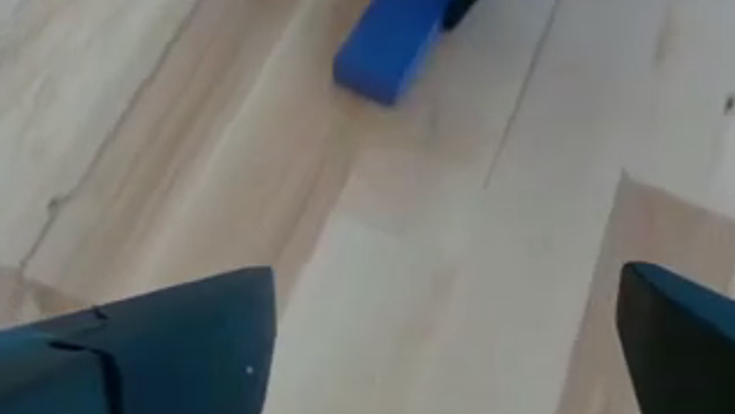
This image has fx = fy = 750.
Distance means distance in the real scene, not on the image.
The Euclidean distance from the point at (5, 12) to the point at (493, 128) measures 6.9 in.
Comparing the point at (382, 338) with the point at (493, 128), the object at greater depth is the point at (493, 128).
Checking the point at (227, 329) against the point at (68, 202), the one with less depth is the point at (227, 329).
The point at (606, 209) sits 10.3 in from the camera.
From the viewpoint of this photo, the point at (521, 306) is 9.6 in away.
